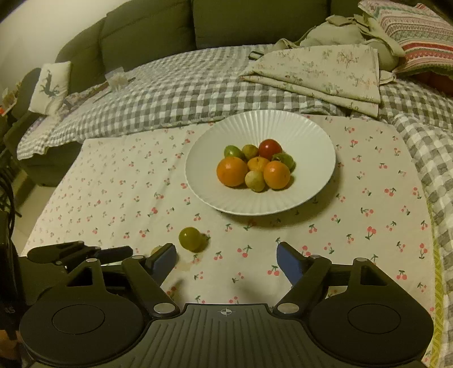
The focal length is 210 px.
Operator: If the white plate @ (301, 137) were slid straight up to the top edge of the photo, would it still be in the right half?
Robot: yes
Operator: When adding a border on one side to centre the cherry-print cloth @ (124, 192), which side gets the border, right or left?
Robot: left
